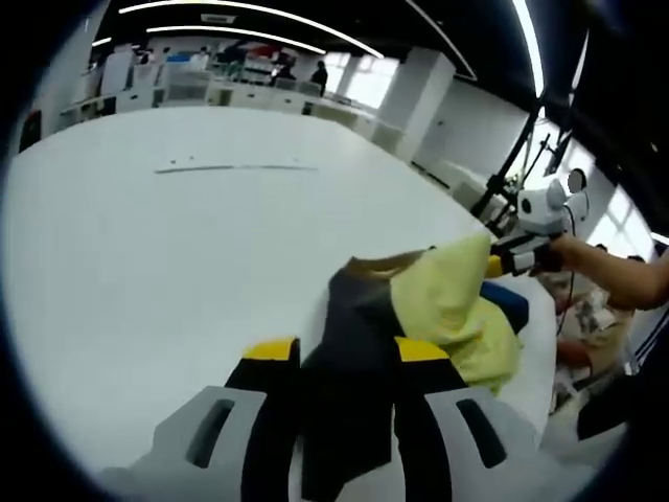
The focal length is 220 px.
Prompt: Work out how far the point at (218,89) is from the camera's viewpoint.
Response: It's roughly 144.0 cm from the lens.

Prompt: Estimate depth: the point at (285,74).
Response: That's 342.8 cm.

Prompt: Determine whether the point at (213,189) is positioned at a distance of less than 40 cm from the camera. True or false?
Response: True

Prompt: Which is nearer to us in this shot, the point at (202,218) or the point at (331,170)?
Response: The point at (202,218) is closer.

Prompt: The point at (372,75) vs the point at (271,183), which is nearer the lens?
Response: The closer one is the point at (271,183).

